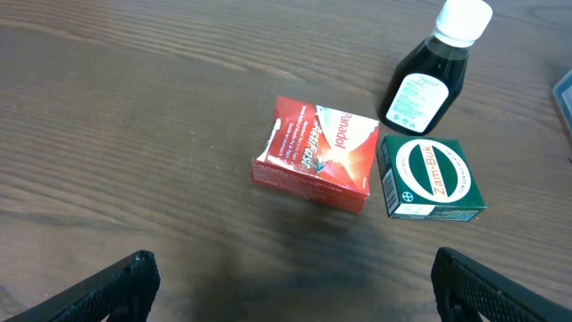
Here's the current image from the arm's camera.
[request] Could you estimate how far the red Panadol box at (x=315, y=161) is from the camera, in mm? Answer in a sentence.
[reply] The red Panadol box at (x=315, y=161) has a depth from the camera of 206 millimeters.
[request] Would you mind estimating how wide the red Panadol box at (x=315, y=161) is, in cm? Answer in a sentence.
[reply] A gripper closing on the red Panadol box at (x=315, y=161) needs an opening of about 7.5 centimeters.
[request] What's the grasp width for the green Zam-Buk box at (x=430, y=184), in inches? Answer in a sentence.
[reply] Side to side, the width of the green Zam-Buk box at (x=430, y=184) is about 2.6 inches.
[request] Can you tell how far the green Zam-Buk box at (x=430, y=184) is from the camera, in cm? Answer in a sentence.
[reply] From where the picture was taken, the green Zam-Buk box at (x=430, y=184) is about 21.0 centimeters away.
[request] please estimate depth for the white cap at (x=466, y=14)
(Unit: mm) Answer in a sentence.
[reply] In this image, the depth of the white cap at (x=466, y=14) is roughly 186 millimeters.
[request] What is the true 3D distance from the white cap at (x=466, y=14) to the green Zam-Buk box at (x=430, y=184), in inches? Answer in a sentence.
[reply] The direct distance between the white cap at (x=466, y=14) and the green Zam-Buk box at (x=430, y=184) works out to 4.5 inches.
